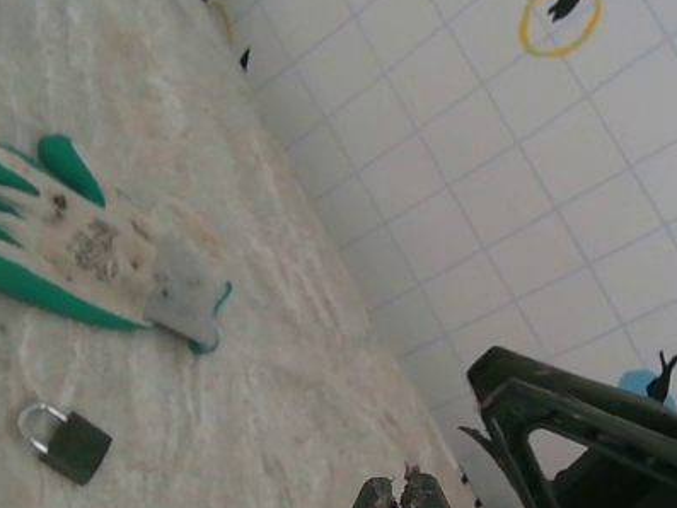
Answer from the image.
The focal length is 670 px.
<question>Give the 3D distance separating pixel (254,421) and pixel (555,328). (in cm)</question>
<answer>~34.7cm</answer>
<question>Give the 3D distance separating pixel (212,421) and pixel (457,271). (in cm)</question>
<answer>~35.4cm</answer>
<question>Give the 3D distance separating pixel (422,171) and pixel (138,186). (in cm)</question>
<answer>~31.9cm</answer>
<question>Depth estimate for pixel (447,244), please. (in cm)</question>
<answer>It's 72.8cm away.</answer>
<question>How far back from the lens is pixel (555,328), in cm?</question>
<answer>About 68.3cm from the camera.</answer>
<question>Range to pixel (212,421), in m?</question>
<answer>Looks like 0.466m.</answer>
